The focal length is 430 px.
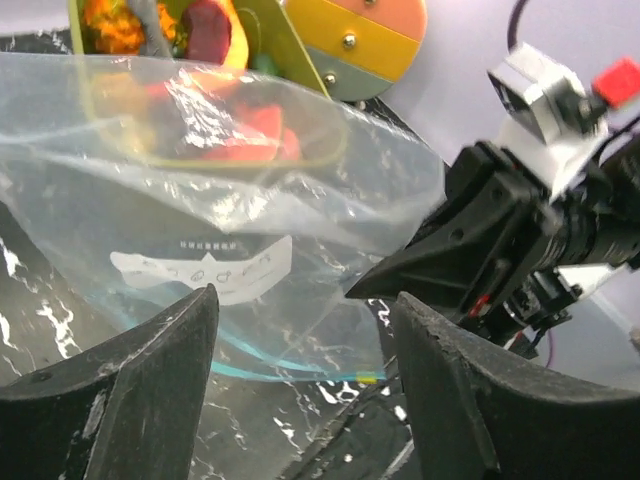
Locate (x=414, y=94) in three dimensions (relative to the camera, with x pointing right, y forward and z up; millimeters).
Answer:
(193, 893, 298)

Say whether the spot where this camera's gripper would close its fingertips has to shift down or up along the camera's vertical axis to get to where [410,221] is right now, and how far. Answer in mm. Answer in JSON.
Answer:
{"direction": "up", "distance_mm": 32}

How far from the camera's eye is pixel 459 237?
26.4cm

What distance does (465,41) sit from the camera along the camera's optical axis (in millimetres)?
785

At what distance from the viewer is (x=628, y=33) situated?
0.634 meters

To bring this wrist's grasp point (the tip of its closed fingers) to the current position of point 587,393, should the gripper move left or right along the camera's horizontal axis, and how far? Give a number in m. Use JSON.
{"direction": "right", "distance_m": 0.043}

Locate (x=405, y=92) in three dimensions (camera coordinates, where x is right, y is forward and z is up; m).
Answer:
(0.178, 0.905, 0.307)

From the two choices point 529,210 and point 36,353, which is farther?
point 36,353

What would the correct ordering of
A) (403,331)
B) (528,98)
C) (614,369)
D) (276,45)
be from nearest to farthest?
(403,331) → (528,98) → (276,45) → (614,369)

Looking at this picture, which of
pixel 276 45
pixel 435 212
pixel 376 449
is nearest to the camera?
pixel 435 212

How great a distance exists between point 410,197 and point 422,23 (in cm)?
51.7

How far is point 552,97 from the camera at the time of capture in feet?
0.724

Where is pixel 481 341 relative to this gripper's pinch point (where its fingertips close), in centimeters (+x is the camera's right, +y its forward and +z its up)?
(4.3, -5.0, -0.3)

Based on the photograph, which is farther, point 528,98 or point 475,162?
point 475,162

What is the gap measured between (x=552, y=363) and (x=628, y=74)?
0.568 m

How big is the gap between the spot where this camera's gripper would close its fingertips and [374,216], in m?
0.143

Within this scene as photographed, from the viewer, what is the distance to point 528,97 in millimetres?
221

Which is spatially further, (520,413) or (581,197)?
(581,197)

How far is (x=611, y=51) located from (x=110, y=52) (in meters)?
0.706

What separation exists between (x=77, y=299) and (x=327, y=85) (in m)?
0.543

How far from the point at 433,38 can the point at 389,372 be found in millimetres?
626

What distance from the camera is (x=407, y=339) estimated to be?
12.3cm

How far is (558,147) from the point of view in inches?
9.50

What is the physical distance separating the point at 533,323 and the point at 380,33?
0.495m

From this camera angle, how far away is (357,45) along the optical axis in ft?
2.348

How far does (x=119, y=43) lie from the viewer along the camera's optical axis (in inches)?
19.78

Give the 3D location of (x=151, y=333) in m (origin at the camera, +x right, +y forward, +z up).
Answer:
(-0.040, 0.100, -0.022)
